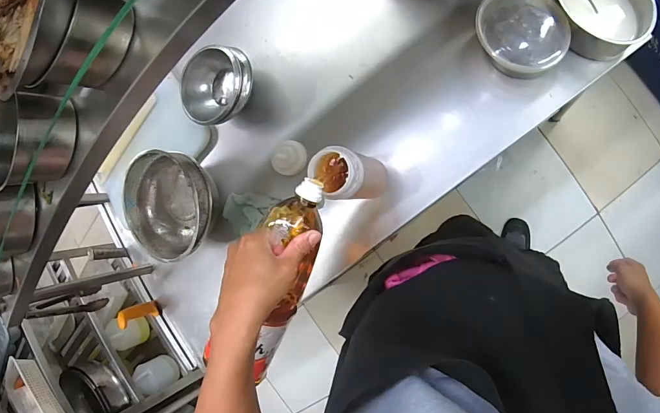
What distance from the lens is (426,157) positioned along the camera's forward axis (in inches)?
26.03

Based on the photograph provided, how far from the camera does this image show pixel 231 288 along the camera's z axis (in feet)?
1.409

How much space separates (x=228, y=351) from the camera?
398 millimetres

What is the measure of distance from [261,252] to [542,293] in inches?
11.97

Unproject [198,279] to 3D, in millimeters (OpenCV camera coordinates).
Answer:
(-288, 154, 826)

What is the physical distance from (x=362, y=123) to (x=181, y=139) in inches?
15.73

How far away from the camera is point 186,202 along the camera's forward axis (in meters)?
0.792

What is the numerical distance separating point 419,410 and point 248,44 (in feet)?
2.471

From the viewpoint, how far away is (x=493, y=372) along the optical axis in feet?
0.812

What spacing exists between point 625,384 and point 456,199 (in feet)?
4.029

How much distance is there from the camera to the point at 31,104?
1.106 feet

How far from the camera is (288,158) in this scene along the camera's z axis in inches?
28.12

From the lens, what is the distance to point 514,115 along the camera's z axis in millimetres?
610

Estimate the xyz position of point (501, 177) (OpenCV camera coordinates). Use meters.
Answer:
(0.610, -0.115, 1.330)

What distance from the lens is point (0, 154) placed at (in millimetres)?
375

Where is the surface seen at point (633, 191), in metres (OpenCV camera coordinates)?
(1.125, -0.097, 1.167)

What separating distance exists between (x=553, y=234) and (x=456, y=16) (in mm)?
961
